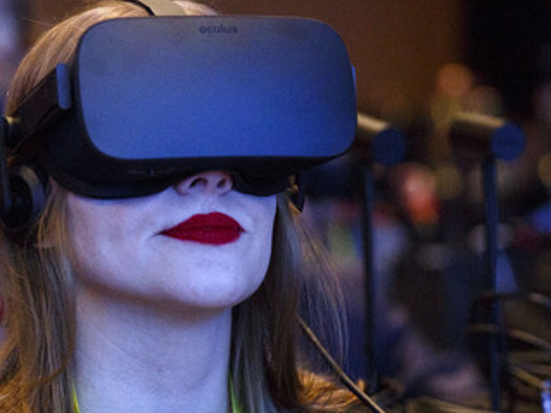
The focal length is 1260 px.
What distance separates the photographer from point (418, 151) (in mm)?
7056

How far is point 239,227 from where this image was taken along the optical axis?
3.49ft

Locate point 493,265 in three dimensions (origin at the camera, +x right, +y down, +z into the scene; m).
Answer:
(0.28, 0.08, 1.63)

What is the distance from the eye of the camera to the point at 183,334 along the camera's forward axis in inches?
42.9

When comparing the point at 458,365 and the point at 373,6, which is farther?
the point at 373,6

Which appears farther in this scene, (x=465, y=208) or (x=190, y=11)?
(x=465, y=208)

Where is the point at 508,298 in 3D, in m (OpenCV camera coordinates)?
(0.29, 0.11, 1.59)

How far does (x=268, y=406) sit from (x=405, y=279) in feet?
11.3

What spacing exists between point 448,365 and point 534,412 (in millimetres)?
1431

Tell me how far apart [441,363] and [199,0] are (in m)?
1.96

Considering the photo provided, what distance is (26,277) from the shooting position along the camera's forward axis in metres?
1.12

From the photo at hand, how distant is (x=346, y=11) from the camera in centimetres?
926

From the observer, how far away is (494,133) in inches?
61.8

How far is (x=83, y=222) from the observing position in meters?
1.05

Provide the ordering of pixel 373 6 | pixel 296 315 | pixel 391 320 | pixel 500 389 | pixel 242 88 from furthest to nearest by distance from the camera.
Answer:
pixel 373 6
pixel 391 320
pixel 500 389
pixel 296 315
pixel 242 88

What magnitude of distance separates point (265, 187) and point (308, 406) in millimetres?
251

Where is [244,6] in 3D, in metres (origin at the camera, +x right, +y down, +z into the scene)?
(-0.21, -1.32, 8.37)

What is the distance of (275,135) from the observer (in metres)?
1.04

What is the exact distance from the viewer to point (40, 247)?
1.11 meters

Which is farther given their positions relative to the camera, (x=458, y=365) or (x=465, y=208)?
(x=465, y=208)

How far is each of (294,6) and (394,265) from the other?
15.1 feet

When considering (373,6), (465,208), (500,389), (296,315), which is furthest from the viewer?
(373,6)

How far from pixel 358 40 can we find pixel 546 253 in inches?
171
